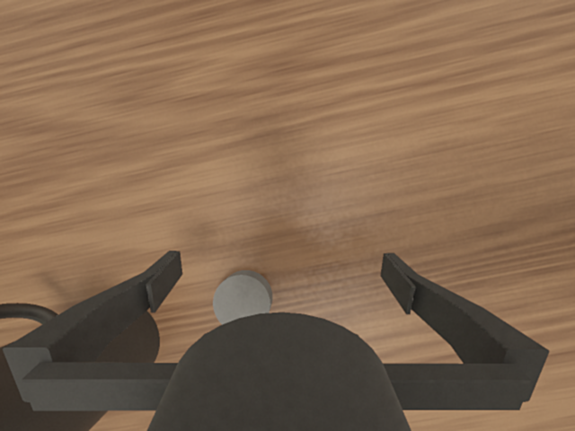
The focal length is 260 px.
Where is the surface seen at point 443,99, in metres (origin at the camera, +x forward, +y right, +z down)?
(0.198, 0.119, -0.089)

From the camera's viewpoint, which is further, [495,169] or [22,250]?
[22,250]

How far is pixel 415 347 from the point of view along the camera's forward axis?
200 millimetres

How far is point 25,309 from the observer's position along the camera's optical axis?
0.18 m

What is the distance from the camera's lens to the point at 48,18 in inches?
8.47

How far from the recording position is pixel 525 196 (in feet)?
0.64

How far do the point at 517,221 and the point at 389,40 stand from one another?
0.17 meters

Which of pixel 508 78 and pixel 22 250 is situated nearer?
pixel 508 78

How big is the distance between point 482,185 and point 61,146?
339 mm

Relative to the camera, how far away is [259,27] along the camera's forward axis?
0.674ft

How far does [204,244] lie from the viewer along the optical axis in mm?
209

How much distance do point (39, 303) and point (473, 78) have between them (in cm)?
39.4

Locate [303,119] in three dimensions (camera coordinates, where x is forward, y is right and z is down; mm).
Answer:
(204, 12, -76)

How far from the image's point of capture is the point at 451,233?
198 millimetres

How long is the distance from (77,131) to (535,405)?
0.42 m

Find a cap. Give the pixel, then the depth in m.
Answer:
(242, 296), 0.191 m

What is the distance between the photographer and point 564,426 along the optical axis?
0.639ft
